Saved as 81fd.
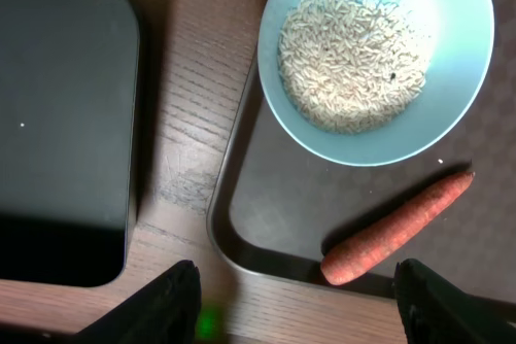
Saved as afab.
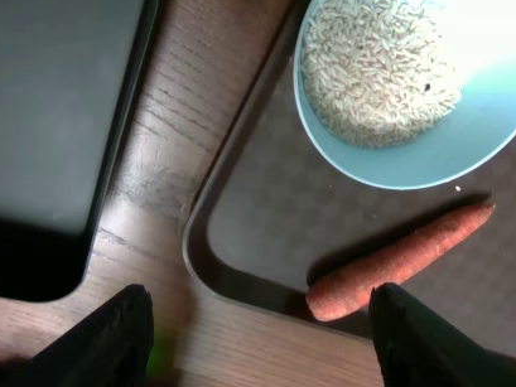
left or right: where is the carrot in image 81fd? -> right
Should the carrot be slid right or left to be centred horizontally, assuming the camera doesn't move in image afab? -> left
